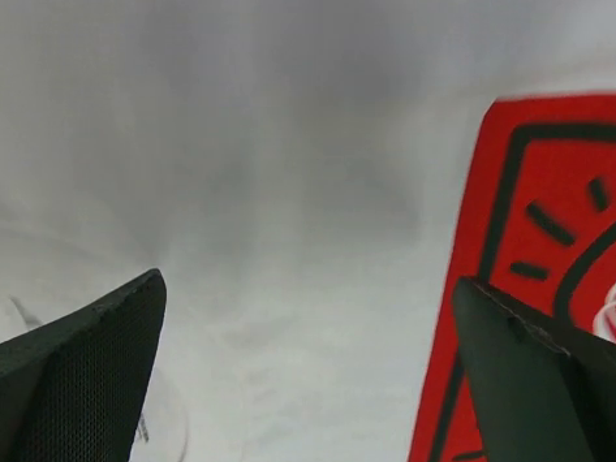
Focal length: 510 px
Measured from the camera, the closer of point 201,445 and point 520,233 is point 520,233.
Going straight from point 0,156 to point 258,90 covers 7.4 centimeters.
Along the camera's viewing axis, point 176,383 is 19.2 centimeters out.
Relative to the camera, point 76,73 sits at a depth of 13.4 centimeters.
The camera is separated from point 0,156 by 14.3 centimeters.
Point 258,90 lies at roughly 14.2 centimeters from the camera.
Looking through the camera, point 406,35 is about 13.9 centimeters away.
